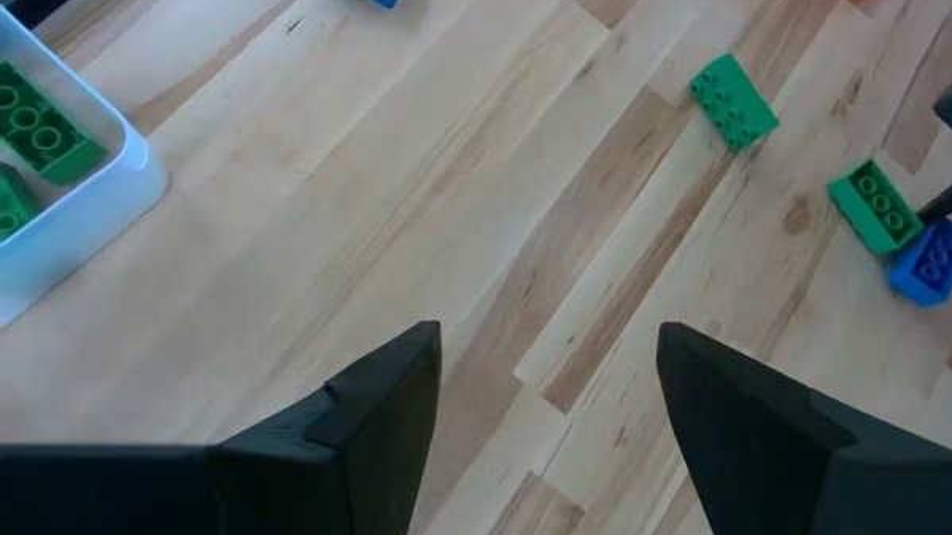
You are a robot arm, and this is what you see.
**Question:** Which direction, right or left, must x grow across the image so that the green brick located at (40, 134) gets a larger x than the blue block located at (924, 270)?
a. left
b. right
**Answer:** a

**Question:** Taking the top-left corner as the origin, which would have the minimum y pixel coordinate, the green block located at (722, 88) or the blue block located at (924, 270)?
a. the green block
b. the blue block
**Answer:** a

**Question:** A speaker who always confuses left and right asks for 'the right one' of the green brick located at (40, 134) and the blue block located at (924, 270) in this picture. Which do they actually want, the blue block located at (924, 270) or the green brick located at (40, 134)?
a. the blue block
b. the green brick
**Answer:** b

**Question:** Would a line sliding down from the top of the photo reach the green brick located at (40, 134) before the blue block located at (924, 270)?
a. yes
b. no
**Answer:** a

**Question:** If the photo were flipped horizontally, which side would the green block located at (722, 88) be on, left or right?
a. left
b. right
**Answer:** a

